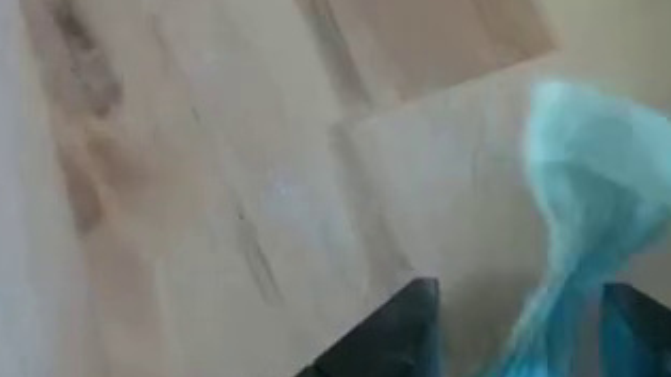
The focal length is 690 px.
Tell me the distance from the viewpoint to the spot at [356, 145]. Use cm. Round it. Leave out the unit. 12
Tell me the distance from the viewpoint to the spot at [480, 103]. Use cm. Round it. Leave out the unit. 12
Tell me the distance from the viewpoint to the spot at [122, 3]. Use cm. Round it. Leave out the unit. 13
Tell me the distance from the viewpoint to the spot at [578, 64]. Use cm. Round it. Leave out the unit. 12
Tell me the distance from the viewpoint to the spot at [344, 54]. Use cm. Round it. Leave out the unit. 12
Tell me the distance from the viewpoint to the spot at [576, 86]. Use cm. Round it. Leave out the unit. 12
